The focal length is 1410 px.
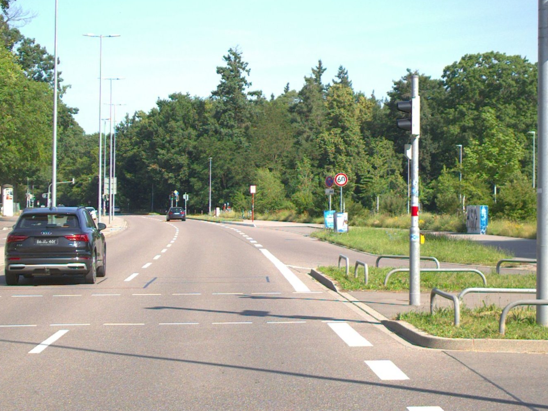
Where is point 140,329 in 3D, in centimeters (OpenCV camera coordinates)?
(-166, 153, 1739)

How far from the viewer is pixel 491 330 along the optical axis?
1543 centimetres

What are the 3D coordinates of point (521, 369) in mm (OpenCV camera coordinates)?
(2247, 1486, 12854)

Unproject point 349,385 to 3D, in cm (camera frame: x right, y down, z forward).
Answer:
(63, 148, 1169)

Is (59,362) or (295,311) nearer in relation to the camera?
(59,362)

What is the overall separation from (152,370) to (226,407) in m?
2.38

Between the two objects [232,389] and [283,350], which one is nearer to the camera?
[232,389]

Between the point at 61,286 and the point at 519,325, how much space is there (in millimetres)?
13111

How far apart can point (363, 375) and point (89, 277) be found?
728 inches

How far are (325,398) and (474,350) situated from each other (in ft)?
12.9

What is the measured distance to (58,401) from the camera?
10.8 m

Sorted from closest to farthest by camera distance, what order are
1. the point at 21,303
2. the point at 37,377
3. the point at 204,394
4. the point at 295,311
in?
the point at 204,394, the point at 37,377, the point at 295,311, the point at 21,303

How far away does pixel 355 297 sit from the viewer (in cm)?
2338

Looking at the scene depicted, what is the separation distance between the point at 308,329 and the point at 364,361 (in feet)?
12.5

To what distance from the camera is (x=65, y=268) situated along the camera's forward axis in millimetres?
26936

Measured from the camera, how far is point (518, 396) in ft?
36.2

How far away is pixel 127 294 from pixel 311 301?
13.2 ft

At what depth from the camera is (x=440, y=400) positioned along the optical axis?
10.8 metres

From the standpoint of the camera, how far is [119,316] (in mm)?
19630

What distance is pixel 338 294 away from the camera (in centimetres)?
2422

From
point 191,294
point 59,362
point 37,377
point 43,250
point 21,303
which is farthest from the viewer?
point 43,250

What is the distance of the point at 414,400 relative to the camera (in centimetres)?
1078

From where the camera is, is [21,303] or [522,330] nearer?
[522,330]
